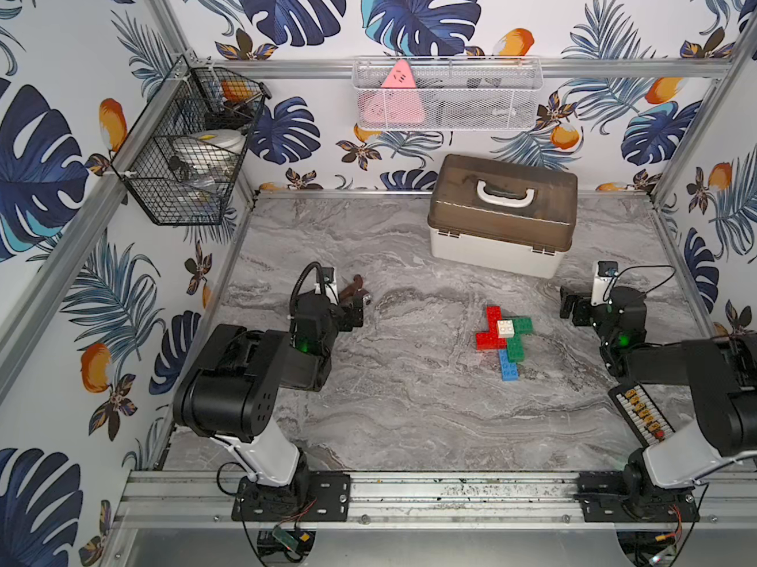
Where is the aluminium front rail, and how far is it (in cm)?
(148, 500), 77.5 cm
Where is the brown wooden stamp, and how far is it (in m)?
(355, 289), 1.006 m
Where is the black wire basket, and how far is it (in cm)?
(182, 162), 83.4 cm
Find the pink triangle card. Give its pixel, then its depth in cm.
(393, 104), 89.0 cm
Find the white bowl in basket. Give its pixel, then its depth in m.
(203, 150), 0.812 m
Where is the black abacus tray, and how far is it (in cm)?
(634, 402), 85.0 cm
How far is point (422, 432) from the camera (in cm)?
83.5
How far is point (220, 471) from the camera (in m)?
0.74
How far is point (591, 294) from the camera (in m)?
0.87
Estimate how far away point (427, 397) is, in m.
0.88
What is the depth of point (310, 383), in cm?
68.9
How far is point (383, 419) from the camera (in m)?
0.85
